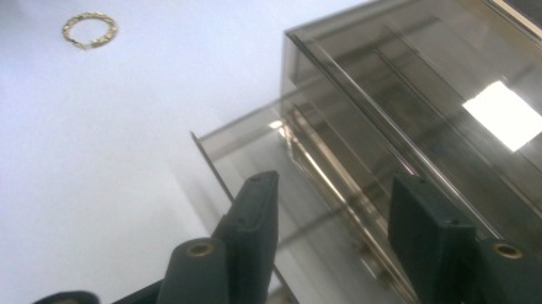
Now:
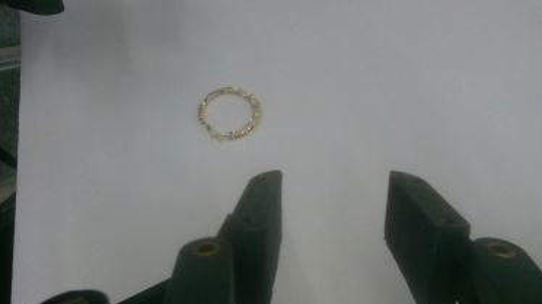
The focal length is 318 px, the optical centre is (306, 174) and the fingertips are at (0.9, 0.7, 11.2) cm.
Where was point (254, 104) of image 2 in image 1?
[110, 22]
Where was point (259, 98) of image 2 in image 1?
[114, 18]
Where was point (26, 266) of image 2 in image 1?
out of view
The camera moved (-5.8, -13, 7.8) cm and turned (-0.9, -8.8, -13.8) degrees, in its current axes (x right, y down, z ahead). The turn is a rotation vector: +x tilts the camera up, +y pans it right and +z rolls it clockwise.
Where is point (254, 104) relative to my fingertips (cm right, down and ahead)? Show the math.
In image 1: (110, 22)
Lens distortion: small
Without the rotation = (110, 22) rotated by (0.9, 8.8, 13.8) degrees = (209, -8)
Disparity in y = -8 - 104 = -112 px
Pixels from centre = -8 - 174 = -182 px
Depth = (focal length × move down - pixels from centre × move ahead) / disparity = (318 × (-13) - (-182) × 7.8) / (-112) = (-4134 - (-1419.6)) / (-112) = -2714.4 / (-112) = 24.2 cm
Right of the camera = (x - centre x) × depth / focal length = (254 - 306) × 24.2 / 318 = -4.0 cm
Down from the camera = (y - centre y) × depth / focal length = (104 - 174) × 24.2 / 318 = -5.3 cm
Offset = (right, down, depth) - fingertips = (-4.0, -5.3, 24.2) - (0.9, 0.7, 11.2) = (-4.9, -6.0, 13.0) cm
Between the fingers? no
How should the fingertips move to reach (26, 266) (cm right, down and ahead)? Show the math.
In image 1: out of view, so can't triangulate
Depth ≈ 17.7 cm
Right of the camera = (x - centre x) × depth / focal length = (26 - 306) × 17.7 / 318 = -15.6 cm
Down from the camera = (y - centre y) × depth / focal length = (266 - 174) × 17.7 / 318 = 5.1 cm
Offset = (right, down, depth) - fingertips = (-15.6, 5.1, 17.7) - (0.9, 0.7, 11.2) = (-16.5, 4.4, 6.5) cm
Between the fingers? no
